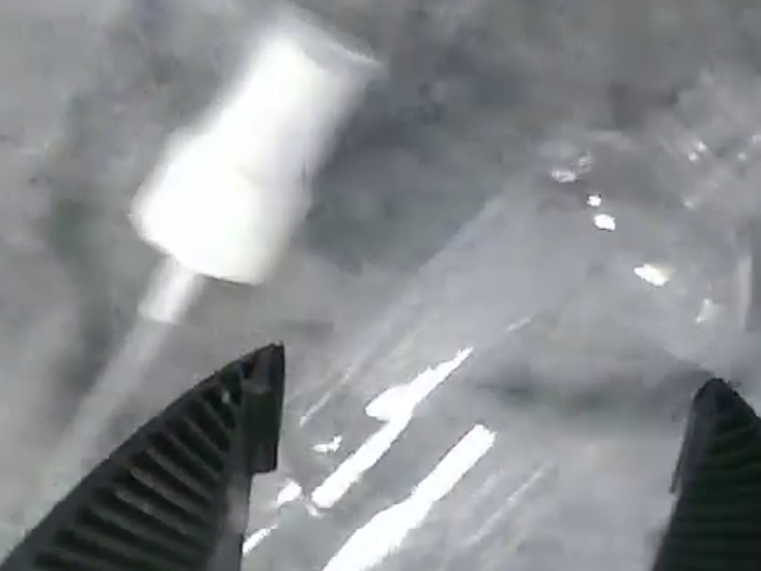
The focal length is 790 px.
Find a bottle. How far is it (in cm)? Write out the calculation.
Pixel: (601, 274)
Edge pixels: (413, 283), (588, 459)
Size in pixels = √((588 − 413)² + (459 − 283)²) = 248 px
True size ≈ 4.5 cm
Distance from the camera = focal length × true size ÷ size in pixels = 790 × 4.5 ÷ 248 = 14.3 cm
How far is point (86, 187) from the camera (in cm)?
14.7
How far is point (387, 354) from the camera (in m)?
0.146
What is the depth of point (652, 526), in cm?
14.6
